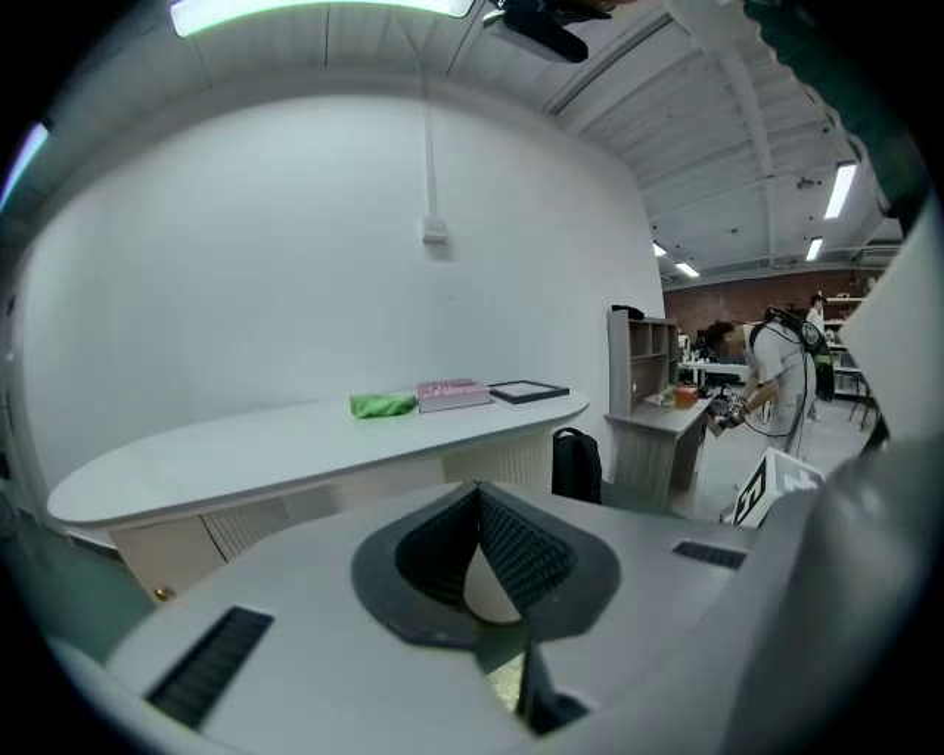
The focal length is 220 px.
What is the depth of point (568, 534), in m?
0.061
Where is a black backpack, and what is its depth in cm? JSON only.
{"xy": [578, 472], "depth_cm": 82.2}
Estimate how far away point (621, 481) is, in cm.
114.4
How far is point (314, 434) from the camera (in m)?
0.336
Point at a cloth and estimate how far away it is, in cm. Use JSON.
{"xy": [369, 404], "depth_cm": 42.1}
